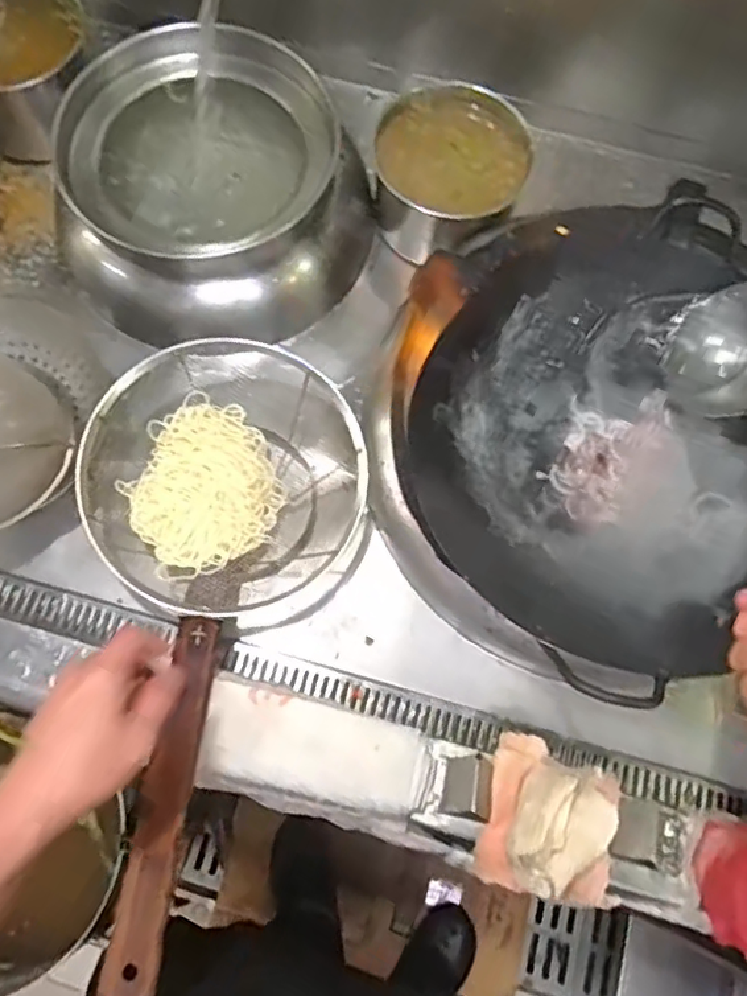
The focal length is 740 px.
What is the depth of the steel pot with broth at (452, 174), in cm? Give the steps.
Edge pixels: (423, 86), (422, 263)
True size ≈ 22.4 cm
Size in pixels = sqrt((423 - 422)^2 + (263 - 86)^2) = 177 px
Depth = focal length * true size / size in pixels = 740 * 22.4 / 177 = 93.6 cm
